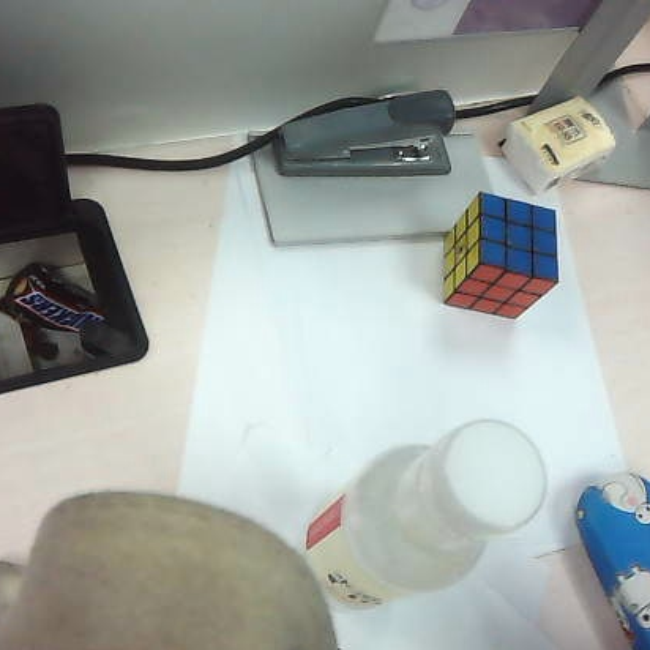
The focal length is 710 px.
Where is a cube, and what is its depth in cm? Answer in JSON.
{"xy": [500, 248], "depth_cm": 46.6}
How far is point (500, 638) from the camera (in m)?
0.43
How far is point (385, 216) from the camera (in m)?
0.52
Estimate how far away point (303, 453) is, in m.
0.44
